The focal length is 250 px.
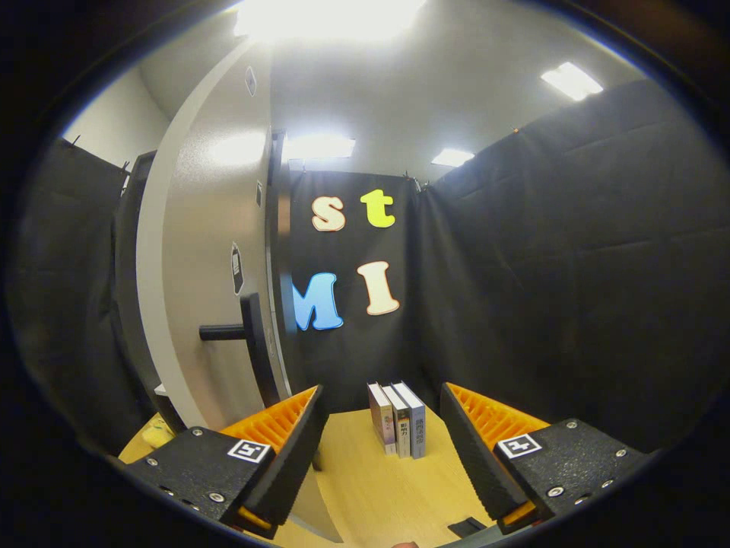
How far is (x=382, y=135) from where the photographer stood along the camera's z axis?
7.340ft

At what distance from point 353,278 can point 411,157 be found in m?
2.292

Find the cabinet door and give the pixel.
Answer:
(211, 251)

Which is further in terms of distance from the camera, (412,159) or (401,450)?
(412,159)

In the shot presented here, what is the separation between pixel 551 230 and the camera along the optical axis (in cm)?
63.3

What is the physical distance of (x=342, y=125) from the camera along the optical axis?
2040mm

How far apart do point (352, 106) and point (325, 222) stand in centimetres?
161.0

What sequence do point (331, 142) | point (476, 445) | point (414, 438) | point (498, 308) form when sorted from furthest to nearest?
point (331, 142) > point (498, 308) > point (414, 438) > point (476, 445)

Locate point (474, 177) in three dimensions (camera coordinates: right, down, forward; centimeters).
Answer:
(49.4, -50.8, 94.9)

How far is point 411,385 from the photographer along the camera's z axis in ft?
3.587

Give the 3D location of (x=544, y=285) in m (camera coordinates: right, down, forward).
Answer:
(0.618, 0.040, 0.669)

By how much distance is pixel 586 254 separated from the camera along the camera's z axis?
1.697 ft

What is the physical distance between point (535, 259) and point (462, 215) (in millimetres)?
447

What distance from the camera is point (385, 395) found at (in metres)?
0.580

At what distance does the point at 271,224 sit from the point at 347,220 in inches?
33.10

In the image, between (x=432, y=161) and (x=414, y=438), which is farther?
(x=432, y=161)

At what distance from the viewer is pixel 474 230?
3.182ft

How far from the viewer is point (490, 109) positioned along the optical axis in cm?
160.7
